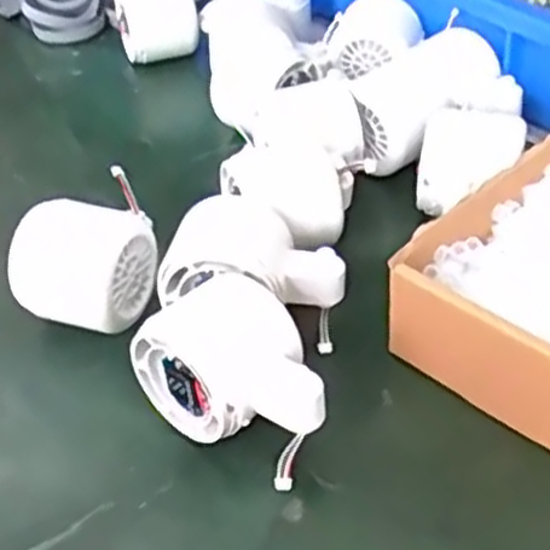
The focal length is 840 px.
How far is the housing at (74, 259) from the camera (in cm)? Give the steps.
Edge pixels: (112, 165), (112, 334)
True span ~ 8.3 cm
Span in the image = 334 - 165 = 169 px
Depth = focal length * true span / span in the image = 840 * 8.3 / 169 = 41.3 cm
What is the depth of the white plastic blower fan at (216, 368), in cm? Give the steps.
Edge pixels: (145, 320), (323, 423)
True span ~ 8.7 cm
Span in the image = sqrt((323 - 145)**2 + (423 - 320)**2) = 206 px
Depth = focal length * true span / span in the image = 840 * 8.7 / 206 = 35.5 cm
